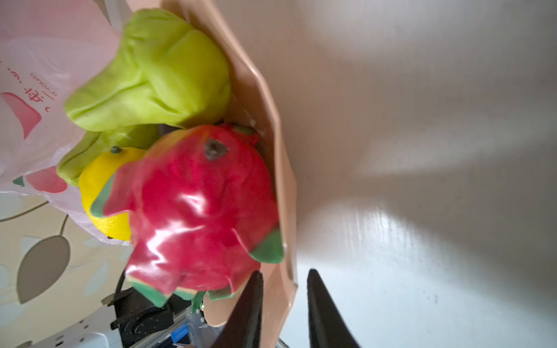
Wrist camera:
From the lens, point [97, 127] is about 11.1 centimetres away.
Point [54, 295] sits 52.1 centimetres from the camera.
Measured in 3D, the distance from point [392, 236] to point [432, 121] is 5.8 centimetres.
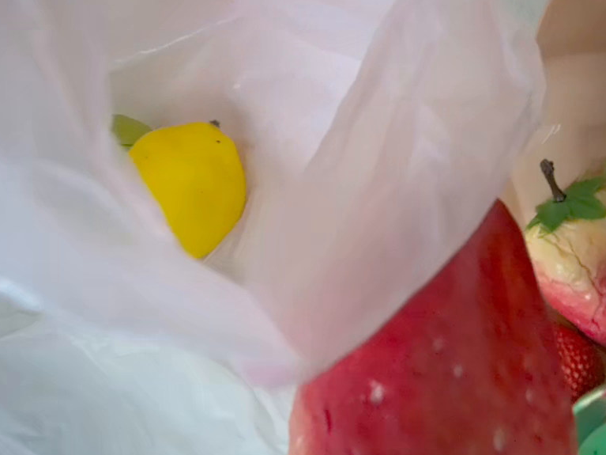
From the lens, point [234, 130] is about 35.9 centimetres away.
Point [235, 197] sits 34.1 centimetres from the camera.
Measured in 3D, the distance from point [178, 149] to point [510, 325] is 27.3 centimetres.
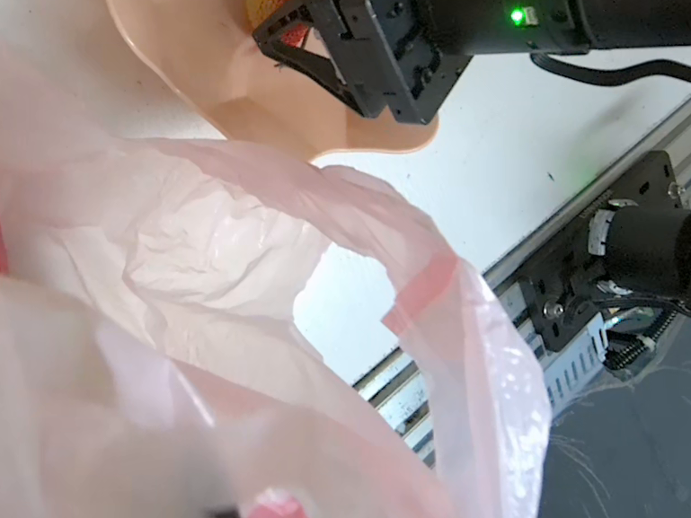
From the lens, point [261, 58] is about 33.6 centimetres away.
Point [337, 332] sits 40.3 centimetres from the camera.
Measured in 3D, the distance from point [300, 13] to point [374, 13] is 6.7 centimetres.
